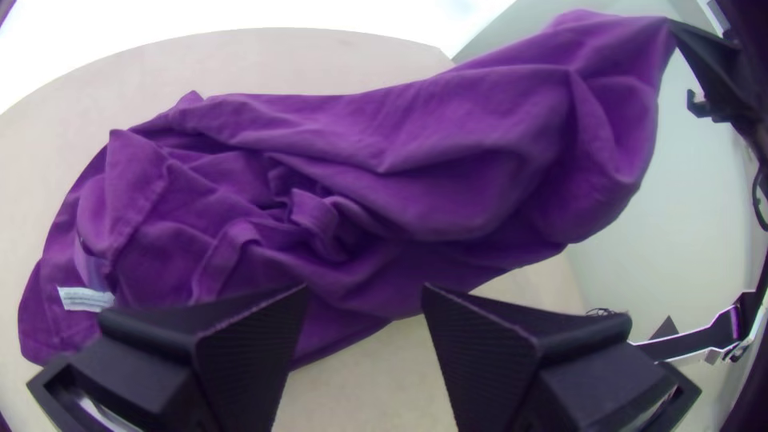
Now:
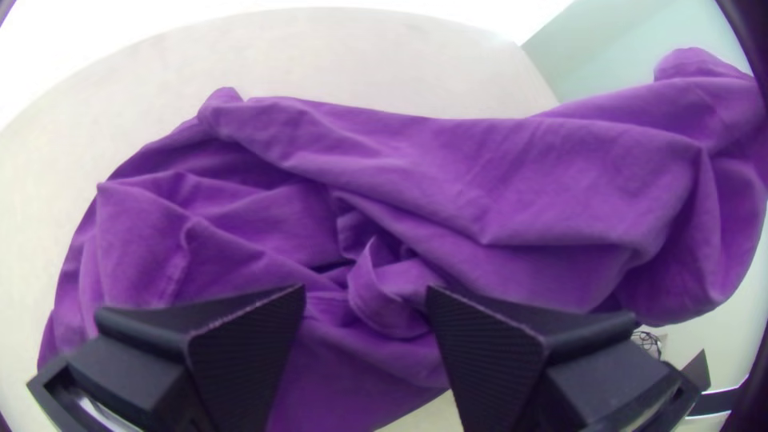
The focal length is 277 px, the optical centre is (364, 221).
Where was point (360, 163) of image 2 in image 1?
[287, 129]
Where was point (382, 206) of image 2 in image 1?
[302, 156]
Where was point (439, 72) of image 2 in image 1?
[363, 76]
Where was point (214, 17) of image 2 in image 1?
[181, 34]
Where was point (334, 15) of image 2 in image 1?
[277, 33]
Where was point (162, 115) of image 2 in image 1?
[141, 109]
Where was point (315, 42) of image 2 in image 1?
[261, 55]
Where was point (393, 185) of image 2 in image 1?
[309, 140]
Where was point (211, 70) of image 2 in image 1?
[179, 76]
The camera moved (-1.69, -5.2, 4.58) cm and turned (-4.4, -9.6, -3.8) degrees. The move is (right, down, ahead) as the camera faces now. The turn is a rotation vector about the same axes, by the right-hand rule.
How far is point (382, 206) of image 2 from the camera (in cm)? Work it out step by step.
In image 1: (302, 156)
Lens distortion: small
Without the rotation = (302, 156) rotated by (4.4, 9.6, 3.8) degrees = (354, 132)
Parallax in y = 132 - 206 = -74 px
Pixels from centre = 132 - 221 = -89 px
Depth = (focal length · move down - pixels from centre · move ahead) / parallax = (277 · (-5.2) - (-89) · 4.58) / (-74) = (-1440.4 - (-407.62)) / (-74) = -1032.78 / (-74) = 14.0 cm
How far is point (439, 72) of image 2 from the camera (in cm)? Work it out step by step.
In image 1: (363, 76)
Lens distortion: too large to triangulate
Depth by eye ≈ 27.2 cm
